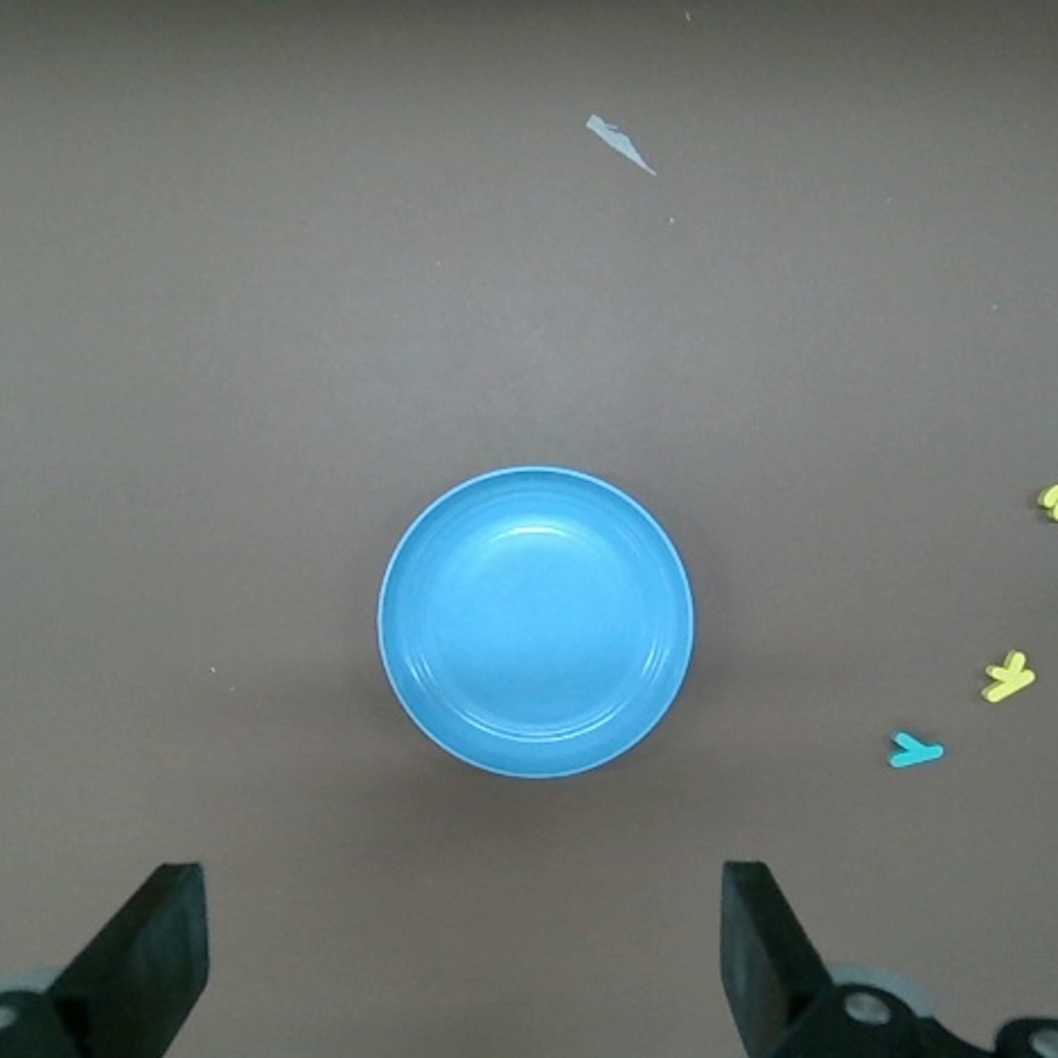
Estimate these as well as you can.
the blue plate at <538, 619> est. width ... 20 cm
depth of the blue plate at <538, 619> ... 56 cm
